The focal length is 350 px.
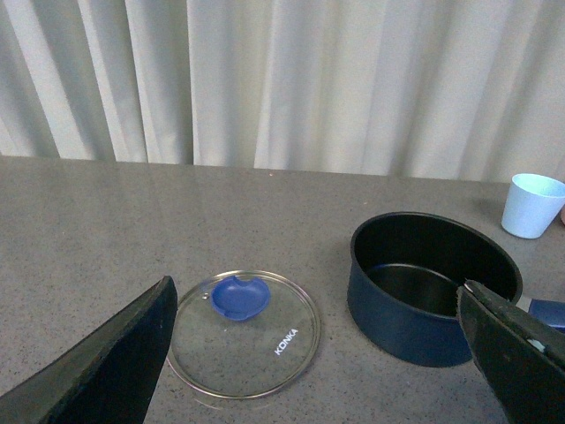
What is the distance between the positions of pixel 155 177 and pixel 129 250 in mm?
242

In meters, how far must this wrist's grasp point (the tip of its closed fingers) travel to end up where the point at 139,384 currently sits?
0.050

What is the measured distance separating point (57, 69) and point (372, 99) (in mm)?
582

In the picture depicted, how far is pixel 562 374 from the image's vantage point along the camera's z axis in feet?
0.221

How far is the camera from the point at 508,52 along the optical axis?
0.595 m

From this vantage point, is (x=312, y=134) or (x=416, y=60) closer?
(x=416, y=60)

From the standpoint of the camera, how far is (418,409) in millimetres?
311

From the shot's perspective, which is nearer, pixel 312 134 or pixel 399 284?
pixel 399 284

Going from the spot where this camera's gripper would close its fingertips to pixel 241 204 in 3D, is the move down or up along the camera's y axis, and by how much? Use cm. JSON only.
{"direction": "up", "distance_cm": 4.4}

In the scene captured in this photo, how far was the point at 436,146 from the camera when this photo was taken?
0.679 m

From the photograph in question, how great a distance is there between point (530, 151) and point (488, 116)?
11.2 centimetres

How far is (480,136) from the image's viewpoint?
684 millimetres

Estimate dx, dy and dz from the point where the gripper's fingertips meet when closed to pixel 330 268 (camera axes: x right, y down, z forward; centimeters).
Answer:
(5.7, 4.8, 37.1)

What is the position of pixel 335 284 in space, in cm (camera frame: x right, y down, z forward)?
(6.8, 8.5, 44.6)

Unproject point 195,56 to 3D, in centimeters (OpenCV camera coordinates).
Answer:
(-14.7, -27.4, 60.0)

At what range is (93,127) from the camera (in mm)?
734

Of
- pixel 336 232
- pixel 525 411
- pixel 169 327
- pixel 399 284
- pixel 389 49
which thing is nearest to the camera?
pixel 525 411

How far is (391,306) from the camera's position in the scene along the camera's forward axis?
317 millimetres

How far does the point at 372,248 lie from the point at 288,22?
399 mm

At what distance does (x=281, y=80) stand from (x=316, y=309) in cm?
41.7

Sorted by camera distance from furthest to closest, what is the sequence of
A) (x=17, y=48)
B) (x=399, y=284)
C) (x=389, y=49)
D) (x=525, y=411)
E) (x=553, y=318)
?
(x=17, y=48)
(x=389, y=49)
(x=399, y=284)
(x=553, y=318)
(x=525, y=411)

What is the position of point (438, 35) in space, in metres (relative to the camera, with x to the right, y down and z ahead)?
(0.268, -0.309, 0.595)

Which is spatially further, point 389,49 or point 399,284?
point 389,49

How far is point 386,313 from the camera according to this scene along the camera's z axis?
0.329 m

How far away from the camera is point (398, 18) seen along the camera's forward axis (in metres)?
0.566

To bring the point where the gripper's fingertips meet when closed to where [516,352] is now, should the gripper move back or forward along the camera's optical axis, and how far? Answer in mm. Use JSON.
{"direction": "back", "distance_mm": 24}

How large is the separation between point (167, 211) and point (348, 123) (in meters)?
0.368
